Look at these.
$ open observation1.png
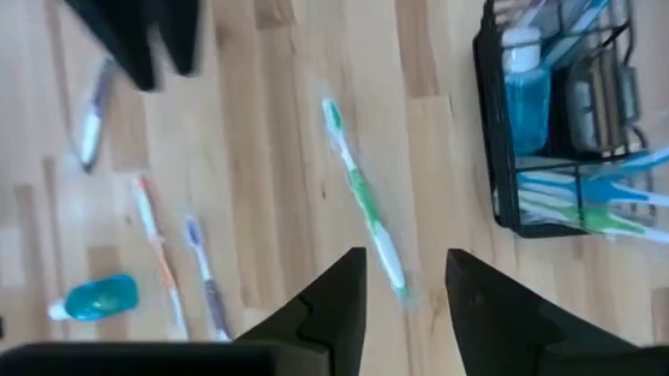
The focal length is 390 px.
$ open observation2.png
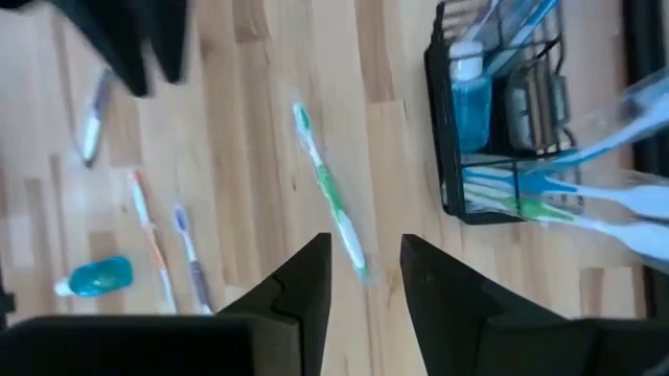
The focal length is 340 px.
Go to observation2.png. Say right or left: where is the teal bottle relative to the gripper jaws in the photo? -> Left
